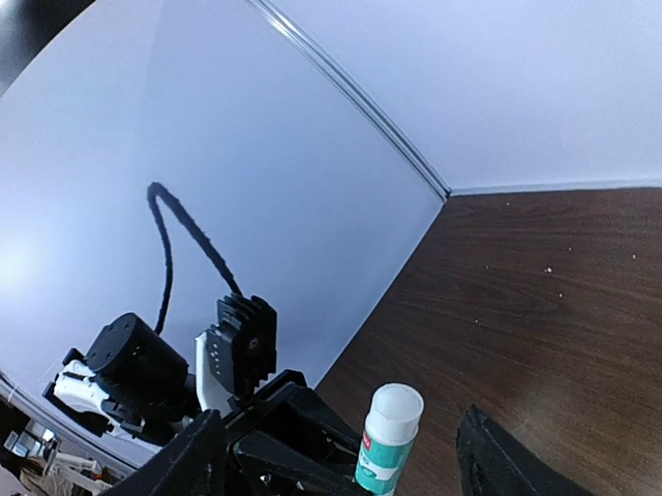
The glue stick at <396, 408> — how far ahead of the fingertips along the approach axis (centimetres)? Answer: about 3.0 centimetres
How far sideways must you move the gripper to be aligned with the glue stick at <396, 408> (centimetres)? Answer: right: 2.3 centimetres
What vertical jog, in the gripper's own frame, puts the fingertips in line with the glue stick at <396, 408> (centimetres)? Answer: down: 2.5 centimetres
